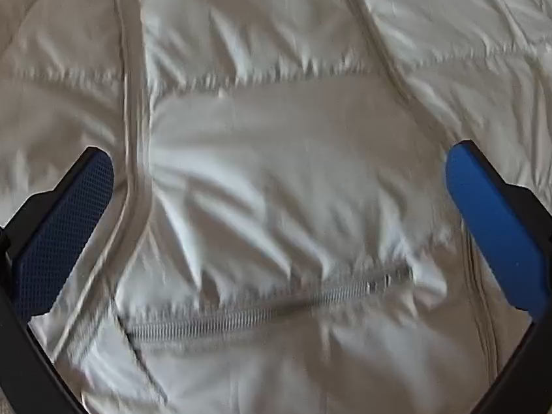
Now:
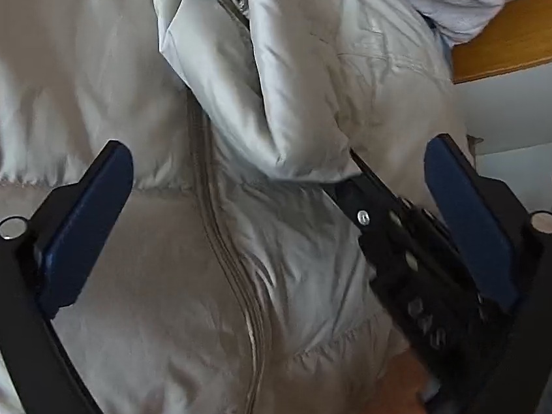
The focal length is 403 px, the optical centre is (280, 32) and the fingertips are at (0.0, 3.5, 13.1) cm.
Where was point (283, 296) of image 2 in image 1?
[472, 136]
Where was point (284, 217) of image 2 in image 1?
[455, 78]
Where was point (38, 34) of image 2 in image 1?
out of view
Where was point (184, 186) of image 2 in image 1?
[369, 68]
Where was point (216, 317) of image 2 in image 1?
[411, 143]
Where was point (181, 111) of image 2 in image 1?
[352, 21]
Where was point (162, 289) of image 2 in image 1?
[362, 124]
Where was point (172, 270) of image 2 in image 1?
[369, 113]
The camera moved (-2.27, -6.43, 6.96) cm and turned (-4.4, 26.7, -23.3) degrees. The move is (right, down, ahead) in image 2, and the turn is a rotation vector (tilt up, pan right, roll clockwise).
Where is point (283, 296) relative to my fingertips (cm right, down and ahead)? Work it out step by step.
Same point in image 1: (472, 136)
Lens distortion: too large to triangulate
Depth ~ 16.3 cm
Right of the camera ~ 0.2 cm
Down from the camera ~ 12.6 cm
Offset = (right, down, depth) - fingertips = (0.2, 12.6, 16.3) - (0.0, 3.5, 13.1) = (0.2, 9.1, 3.2) cm
Between the fingers? no
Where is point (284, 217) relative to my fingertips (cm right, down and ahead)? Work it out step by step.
Same point in image 1: (455, 78)
Lens distortion: large, but it mostly cancels out here
Without the rotation = (455, 78) rotated by (4.4, -26.7, 23.3) degrees = (238, 69)
Parallax in y = 69 - 217 = -148 px
Pixels from centre = 69 - 32 = 37 px
Depth = (focal length * move down - pixels from centre * move ahead) / parallax = (403 * (-6.43) - 37 * 6.96) / (-148) = (-2591.29 - 257.52) / (-148) = -2848.81 / (-148) = 19.2 cm
Right of the camera ~ 0.2 cm
Down from the camera ~ 9.6 cm
Offset = (right, down, depth) - fingertips = (0.2, 9.6, 19.2) - (0.0, 3.5, 13.1) = (0.2, 6.1, 6.1) cm
Between the fingers? no
